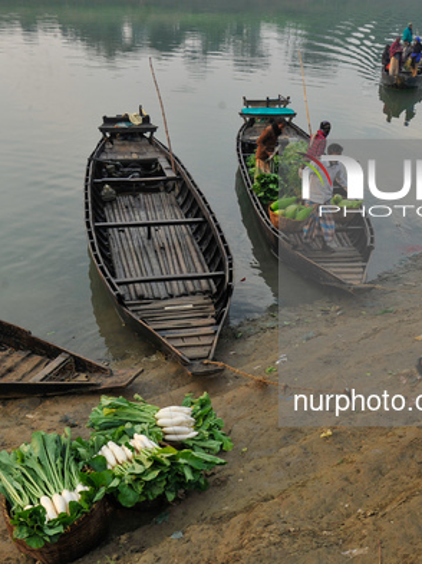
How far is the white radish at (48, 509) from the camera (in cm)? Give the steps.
Endpoints: (43, 495), (53, 519)
Actual size ~ 20.2 cm
Size in pixels = sqrt((53 - 43)**2 + (519 - 495)**2) = 26 px
Focal length ~ 550 px
Distance from the camera = focal length * actual size / size in pixels = 550 * 20.2 / 26 = 427.3 cm
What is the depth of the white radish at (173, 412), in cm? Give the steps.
Endpoints: (155, 414), (191, 412)
Actual size ~ 36.1 cm
Size in pixels = sqrt((191 - 155)**2 + (414 - 412)**2) = 36 px
Distance from the camera = focal length * actual size / size in pixels = 550 * 36.1 / 36 = 551.5 cm
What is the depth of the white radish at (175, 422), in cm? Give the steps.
Endpoints: (156, 421), (194, 421)
Actual size ~ 36.3 cm
Size in pixels = 194 - 156 = 38 px
Distance from the camera = focal length * actual size / size in pixels = 550 * 36.3 / 38 = 525.4 cm
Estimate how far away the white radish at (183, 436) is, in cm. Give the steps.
Endpoints: (163, 438), (198, 434)
Actual size ~ 32.9 cm
Size in pixels = sqrt((198 - 163)**2 + (438 - 434)**2) = 35 px
Distance from the camera = focal length * actual size / size in pixels = 550 * 32.9 / 35 = 517.0 cm
